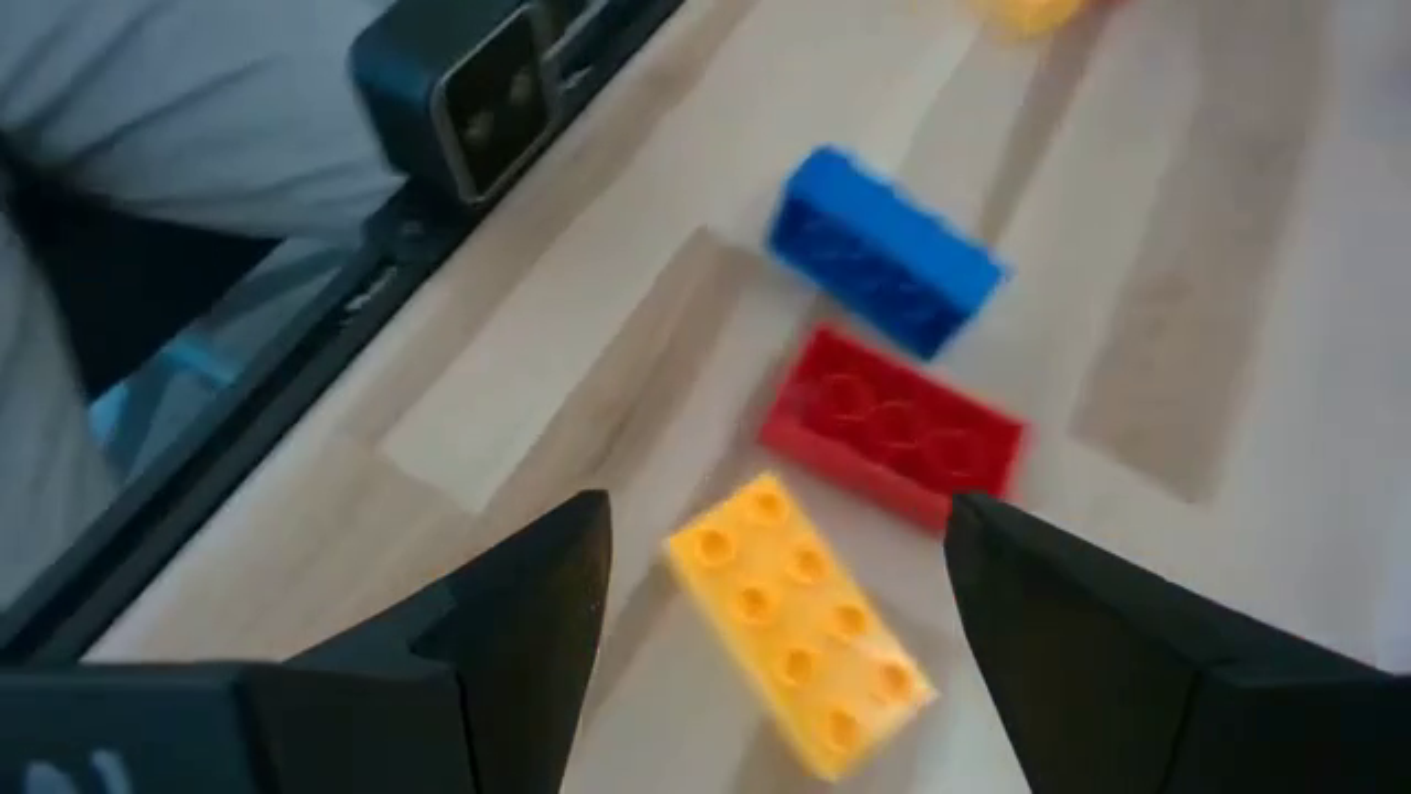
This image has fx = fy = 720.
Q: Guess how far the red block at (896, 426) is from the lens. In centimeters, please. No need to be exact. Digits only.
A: 18
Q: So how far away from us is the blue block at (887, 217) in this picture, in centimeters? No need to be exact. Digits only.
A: 19
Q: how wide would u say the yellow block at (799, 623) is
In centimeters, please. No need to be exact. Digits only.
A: 3
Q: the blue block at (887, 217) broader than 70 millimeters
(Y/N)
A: N
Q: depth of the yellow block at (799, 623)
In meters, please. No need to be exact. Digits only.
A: 0.16
